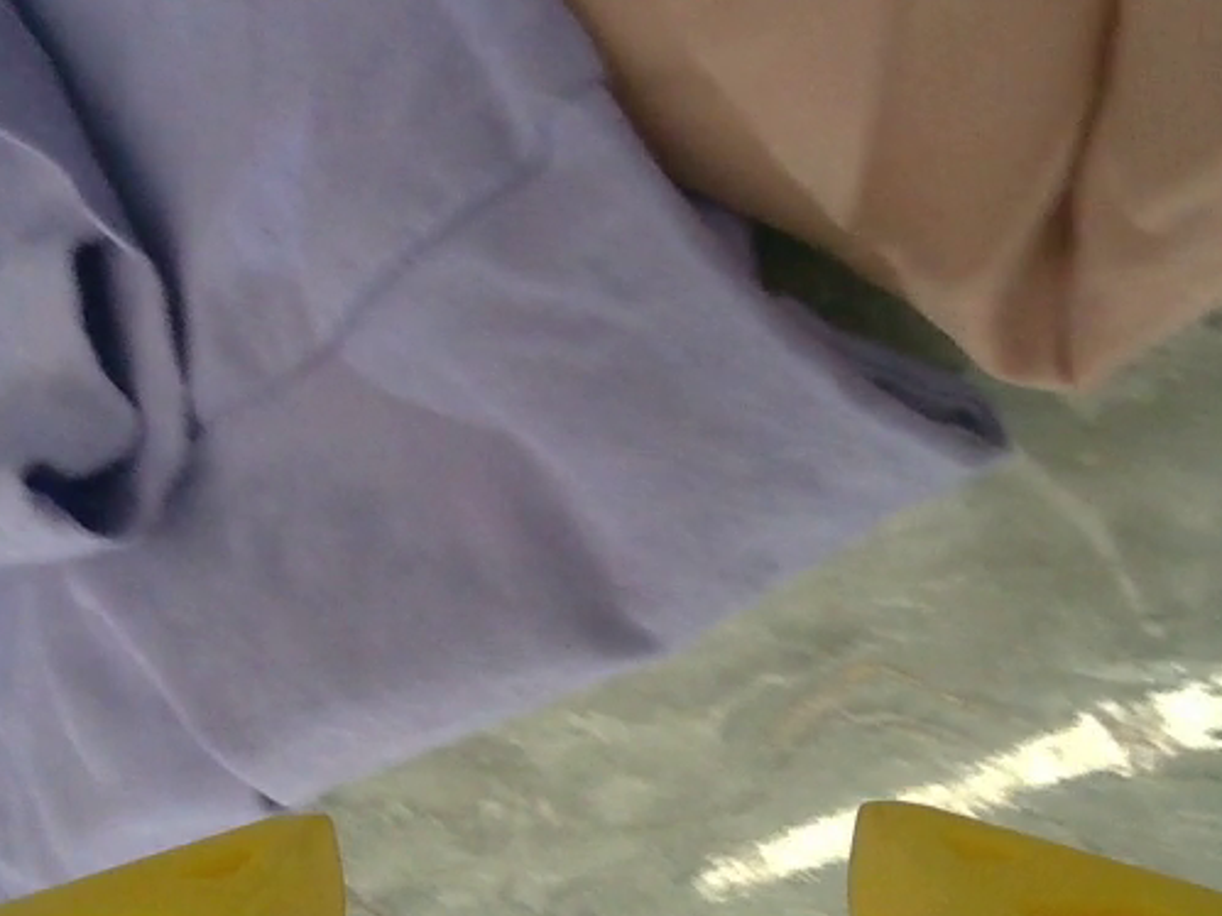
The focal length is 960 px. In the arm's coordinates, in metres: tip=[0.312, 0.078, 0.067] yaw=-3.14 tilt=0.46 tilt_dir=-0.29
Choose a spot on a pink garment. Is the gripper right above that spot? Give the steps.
Pink garment: pixel (902, 104)
Spot straight below the gripper: (751, 631)
Offset right in the picture ≈ 0.020 m
Offset up in the picture ≈ 0.069 m
Picture right, in the arm's axes = (cos(yaw), sin(yaw)) = (cos(-3.14), sin(-3.14)) = (-1.000, -0.002)
Picture up, in the arm's axes = (-sin(yaw), cos(yaw)) = (0.002, -1.000)
Move = offset right * picture right + offset up * picture up = 0.020 * (-1.000, -0.002) + 0.069 * (0.002, -1.000) = (-0.020, -0.069) m
Target = tip + move = (0.312, 0.078) + (-0.020, -0.069) = (0.292, 0.009) m
Length of the move = sqrt((-0.020)^2 + (-0.069)^2) = 0.072 m
Lined up (within 0.02 m)? 0.072 >= 0.02, so no
